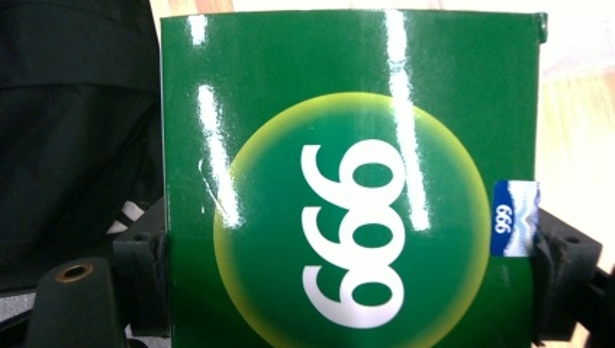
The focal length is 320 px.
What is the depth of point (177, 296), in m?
0.07
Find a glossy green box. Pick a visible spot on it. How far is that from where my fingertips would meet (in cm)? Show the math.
Where the fingertips would meet: at (331, 192), depth: about 11.2 cm
Glossy green box: at (351, 115), depth: about 6.2 cm
Forward = object depth - fingertip depth = 6.2 - 11.2 = -5.0 cm
Right of the fingertips: about 0.0 cm
Down from the fingertips: about -1.8 cm
Straight-line distance = sqrt(forward^2 + right^2 + down^2) = sqrt((-5.0)^2 + 0.0^2 + (-1.8)^2) = 5.3 cm
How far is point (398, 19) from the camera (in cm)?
6.0
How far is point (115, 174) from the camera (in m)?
0.31
